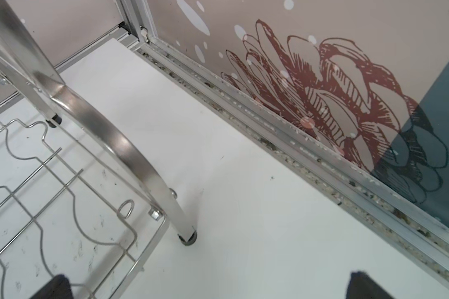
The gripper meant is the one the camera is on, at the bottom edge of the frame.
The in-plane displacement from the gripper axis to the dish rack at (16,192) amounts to 21.3 centimetres to the left and 11.3 centimetres down.
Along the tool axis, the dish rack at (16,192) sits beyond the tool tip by 18.7 centimetres.
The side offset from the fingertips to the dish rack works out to 21.3 centimetres to the left.
